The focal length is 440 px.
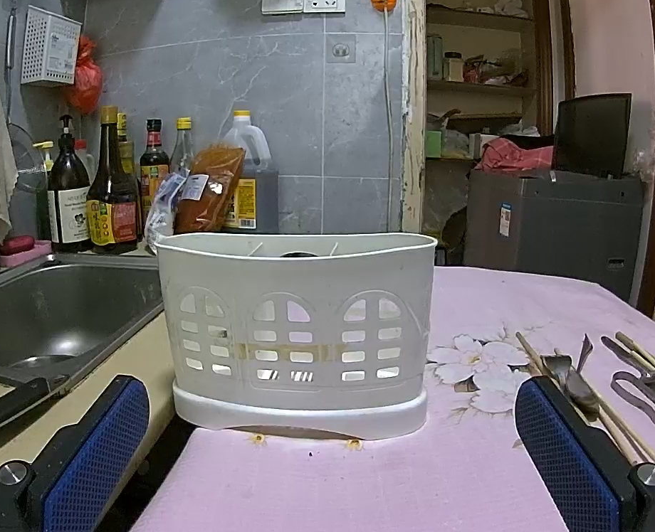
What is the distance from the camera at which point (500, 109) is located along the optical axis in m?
1.998

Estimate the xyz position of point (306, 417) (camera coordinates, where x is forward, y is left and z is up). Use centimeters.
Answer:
(27.4, 1.4, -9.9)

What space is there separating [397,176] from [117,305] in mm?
587

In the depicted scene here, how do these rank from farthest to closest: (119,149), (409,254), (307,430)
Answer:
1. (119,149)
2. (307,430)
3. (409,254)

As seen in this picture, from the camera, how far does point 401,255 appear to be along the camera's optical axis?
0.255 m

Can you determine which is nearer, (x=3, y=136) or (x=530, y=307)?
(x=530, y=307)

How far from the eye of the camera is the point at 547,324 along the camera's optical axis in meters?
0.454

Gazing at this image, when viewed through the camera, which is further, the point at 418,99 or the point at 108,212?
the point at 418,99

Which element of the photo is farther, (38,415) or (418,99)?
(418,99)

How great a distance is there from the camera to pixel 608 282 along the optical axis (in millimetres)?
1242

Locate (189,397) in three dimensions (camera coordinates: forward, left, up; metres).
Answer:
(0.292, 0.099, -0.095)

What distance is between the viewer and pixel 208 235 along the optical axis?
318 millimetres

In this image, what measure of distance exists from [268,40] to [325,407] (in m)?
0.775

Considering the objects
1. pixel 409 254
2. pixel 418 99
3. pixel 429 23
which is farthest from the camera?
pixel 429 23

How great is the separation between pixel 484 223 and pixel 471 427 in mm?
1322

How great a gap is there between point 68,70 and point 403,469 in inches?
36.06

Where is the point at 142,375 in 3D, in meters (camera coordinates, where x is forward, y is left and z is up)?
(0.340, 0.157, -0.093)

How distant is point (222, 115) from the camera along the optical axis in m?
0.854

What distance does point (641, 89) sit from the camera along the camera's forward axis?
1118mm

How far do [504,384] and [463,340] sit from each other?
3.54 inches

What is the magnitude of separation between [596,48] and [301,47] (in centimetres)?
139.2

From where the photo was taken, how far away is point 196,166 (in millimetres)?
809

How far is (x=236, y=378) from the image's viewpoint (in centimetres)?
27.7
